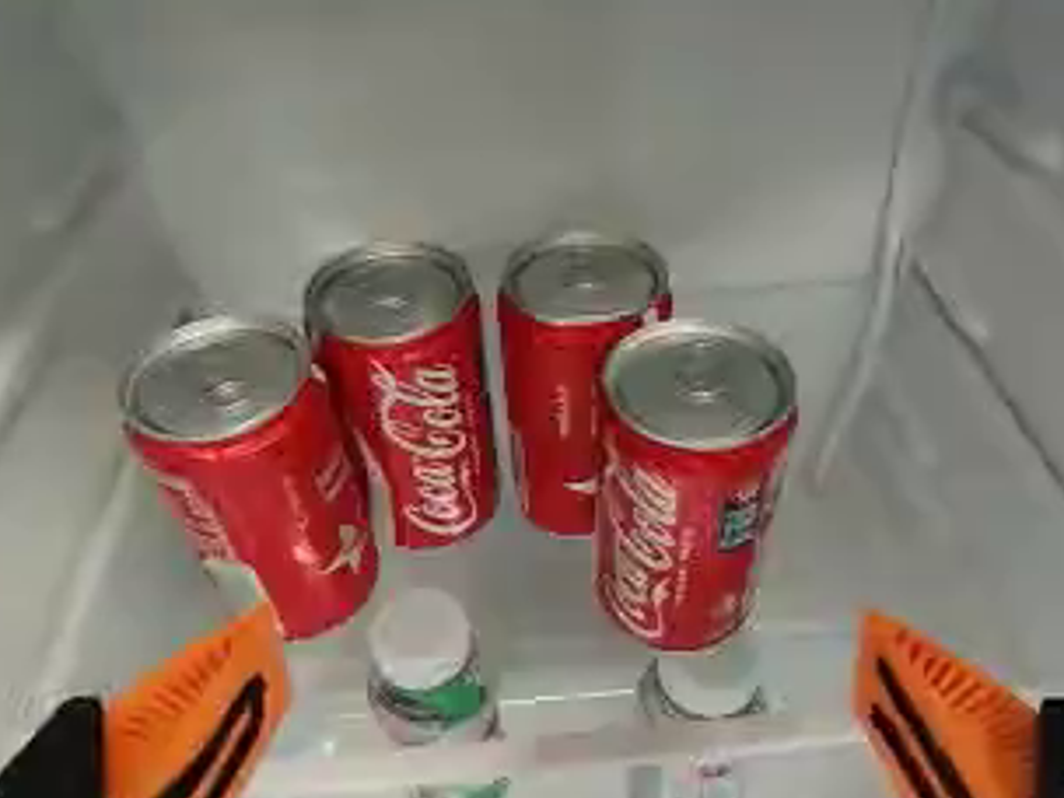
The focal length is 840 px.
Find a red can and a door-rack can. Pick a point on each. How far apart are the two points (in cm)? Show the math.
Red can: at (701, 400), depth ~ 23.0 cm
Door-rack can: at (579, 292), depth ~ 26.5 cm
Offset in the image plane ~ 5.0 cm
Depth offset = 26.5 - 23.0 = 3.5 cm
Distance = sqrt(offset in the image plane**2 + depth offset**2) = sqrt(5.0**2 + 3.5**2) = 6.1 cm
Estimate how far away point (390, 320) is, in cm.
25.8
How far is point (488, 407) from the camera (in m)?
0.298
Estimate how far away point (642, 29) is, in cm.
36.5
